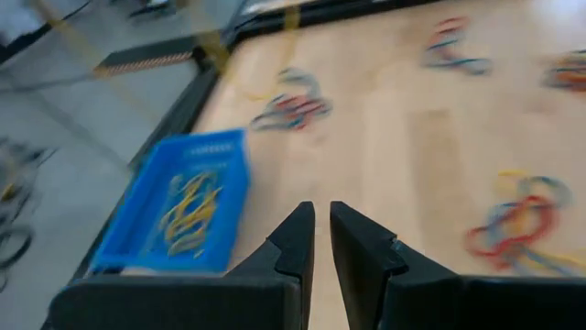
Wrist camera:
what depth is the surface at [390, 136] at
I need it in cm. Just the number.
34
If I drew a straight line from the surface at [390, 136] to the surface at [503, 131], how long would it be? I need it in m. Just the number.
0.11
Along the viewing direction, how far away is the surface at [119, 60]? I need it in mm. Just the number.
3054
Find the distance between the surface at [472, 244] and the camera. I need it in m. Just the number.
0.24
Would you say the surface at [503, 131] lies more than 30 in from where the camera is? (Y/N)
N
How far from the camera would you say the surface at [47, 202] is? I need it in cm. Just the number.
187
